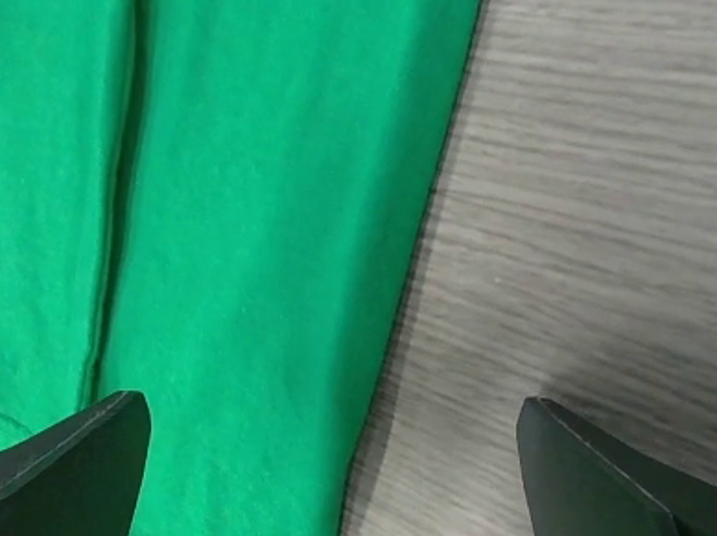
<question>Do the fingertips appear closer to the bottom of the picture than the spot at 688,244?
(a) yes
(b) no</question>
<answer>a</answer>
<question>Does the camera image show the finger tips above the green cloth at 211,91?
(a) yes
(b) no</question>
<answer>b</answer>
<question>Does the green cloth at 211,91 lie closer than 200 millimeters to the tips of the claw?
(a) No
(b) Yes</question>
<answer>b</answer>
